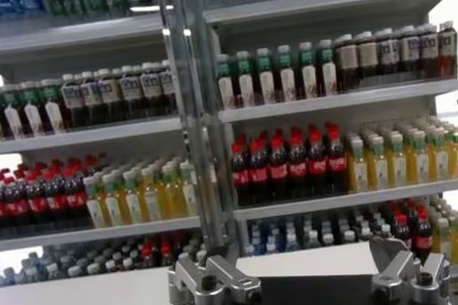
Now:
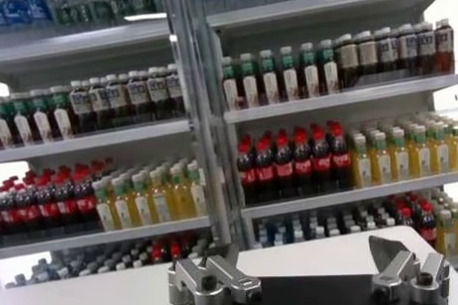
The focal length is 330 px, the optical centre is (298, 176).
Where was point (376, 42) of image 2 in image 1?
[377, 43]
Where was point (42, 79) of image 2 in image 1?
[35, 71]
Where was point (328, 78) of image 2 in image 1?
[326, 79]
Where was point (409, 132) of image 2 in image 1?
[408, 137]
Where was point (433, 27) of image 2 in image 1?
[437, 29]
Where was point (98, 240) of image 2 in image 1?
[89, 236]
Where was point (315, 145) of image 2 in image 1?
[311, 147]
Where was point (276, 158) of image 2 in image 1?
[270, 160]
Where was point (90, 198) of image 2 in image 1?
[80, 194]
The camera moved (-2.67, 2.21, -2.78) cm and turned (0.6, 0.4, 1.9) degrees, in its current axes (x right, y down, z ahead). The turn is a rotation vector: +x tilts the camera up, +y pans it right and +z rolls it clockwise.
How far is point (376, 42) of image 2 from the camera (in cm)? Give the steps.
Match in image 1: (377, 43)
Lens distortion: small
Corrected for the turn = (377, 43) rotated by (-0.6, -0.4, -1.9) degrees = (370, 45)
Shift in x = 370 − 376 = -6 px, too small to triangulate
Estimated depth ≈ 115.8 cm
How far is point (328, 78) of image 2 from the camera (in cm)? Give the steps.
Match in image 1: (326, 79)
Lens distortion: small
Corrected for the turn = (326, 79) rotated by (-0.6, -0.4, -1.9) degrees = (320, 82)
Shift in x = 320 − 328 = -8 px, too small to triangulate
Estimated depth ≈ 117.3 cm
